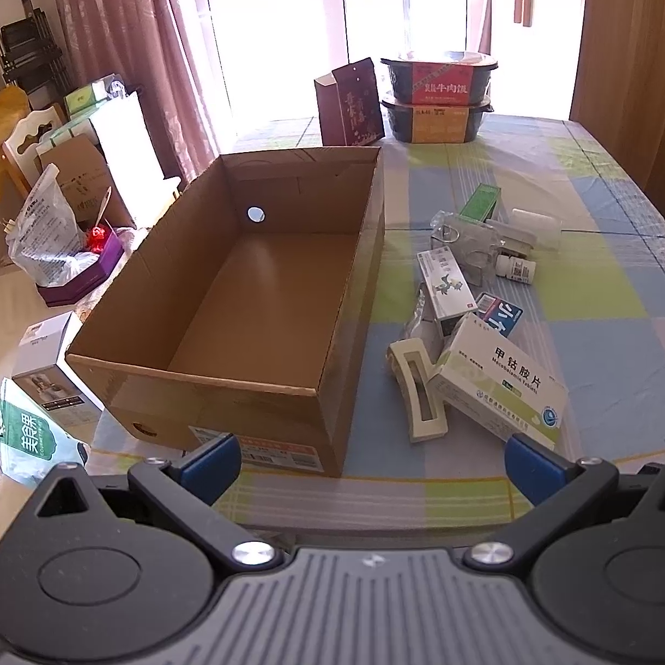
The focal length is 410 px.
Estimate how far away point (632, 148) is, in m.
0.837
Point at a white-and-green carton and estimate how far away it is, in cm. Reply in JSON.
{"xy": [446, 283], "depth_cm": 39.6}
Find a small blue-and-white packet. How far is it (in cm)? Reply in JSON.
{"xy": [501, 314], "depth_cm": 39.1}
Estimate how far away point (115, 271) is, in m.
0.972
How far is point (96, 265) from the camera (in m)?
0.913
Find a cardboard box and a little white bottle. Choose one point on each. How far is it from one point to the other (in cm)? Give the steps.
Cardboard box: pixel (251, 295), depth ≈ 46.8 cm
Little white bottle: pixel (515, 268), depth ≈ 45.0 cm
Difference in the image plane ≈ 31.3 cm
Depth difference = 46.8 - 45.0 = 1.8 cm
Distance = √(difference in the image plane² + depth difference²) = √(31.3² + 1.8²) = 31.4 cm
